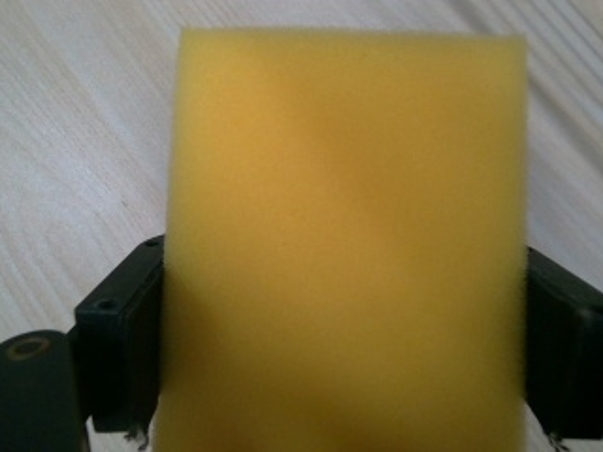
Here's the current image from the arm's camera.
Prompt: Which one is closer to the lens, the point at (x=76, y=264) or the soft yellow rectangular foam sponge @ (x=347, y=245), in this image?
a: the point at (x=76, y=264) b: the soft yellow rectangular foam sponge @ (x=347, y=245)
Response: b

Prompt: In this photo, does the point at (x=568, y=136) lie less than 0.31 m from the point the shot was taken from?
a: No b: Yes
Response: b

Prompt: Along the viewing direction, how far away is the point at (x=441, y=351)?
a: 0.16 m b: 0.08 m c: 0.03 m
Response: b

